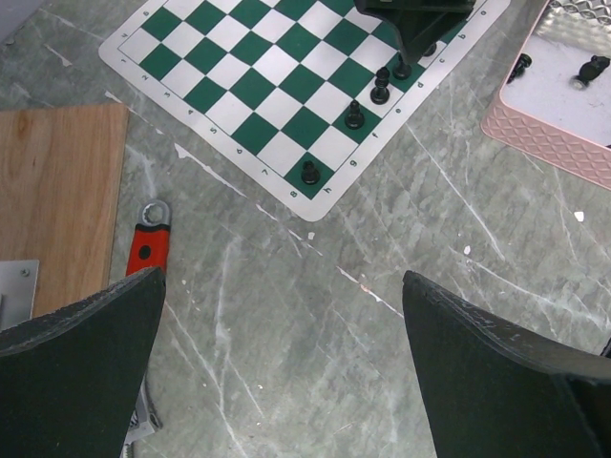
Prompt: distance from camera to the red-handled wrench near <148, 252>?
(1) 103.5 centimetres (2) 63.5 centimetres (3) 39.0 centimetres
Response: 3

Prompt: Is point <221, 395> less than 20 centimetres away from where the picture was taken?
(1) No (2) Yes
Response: 1

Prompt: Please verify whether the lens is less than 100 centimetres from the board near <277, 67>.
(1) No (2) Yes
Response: 2

